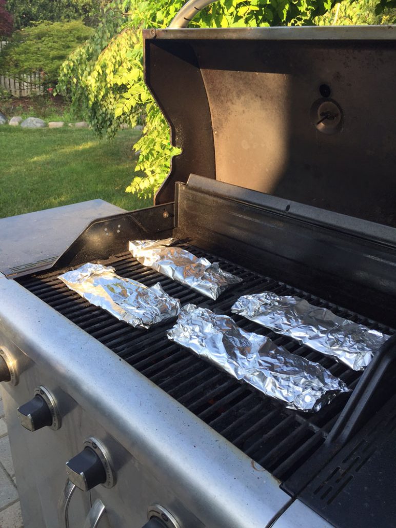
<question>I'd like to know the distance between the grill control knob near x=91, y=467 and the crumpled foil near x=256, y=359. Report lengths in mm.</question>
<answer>approx. 253 mm</answer>
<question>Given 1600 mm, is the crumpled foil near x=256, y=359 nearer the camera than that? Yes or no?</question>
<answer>yes</answer>
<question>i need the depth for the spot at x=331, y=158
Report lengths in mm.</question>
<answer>approx. 1215 mm</answer>
